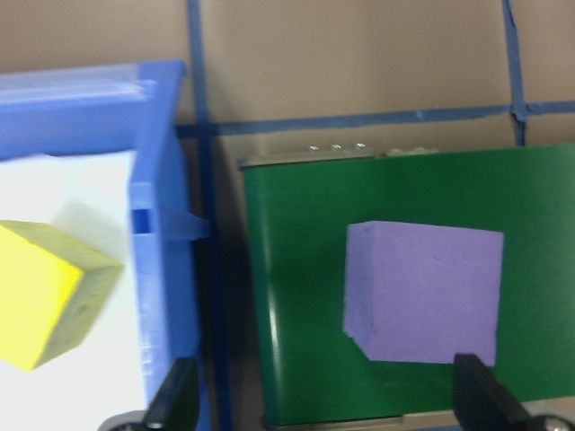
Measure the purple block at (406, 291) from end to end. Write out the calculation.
Real span ≈ 8.5 cm
Endpoints: (345, 289), (498, 296)
Span in pixels = √((498 - 345)² + (296 - 289)²) = 153 px
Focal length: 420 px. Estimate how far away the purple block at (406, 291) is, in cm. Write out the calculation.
Depth = focal length · real span / span in pixels = 420 · 8.5 / 153 = 23.3 cm
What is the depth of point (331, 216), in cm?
24.1
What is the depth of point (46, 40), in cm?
31.1
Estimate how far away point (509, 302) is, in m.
0.241
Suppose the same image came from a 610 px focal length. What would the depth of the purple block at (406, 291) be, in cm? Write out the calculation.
Depth = focal length · real span / span in pixels = 610 · 8.5 / 153 = 33.9 cm
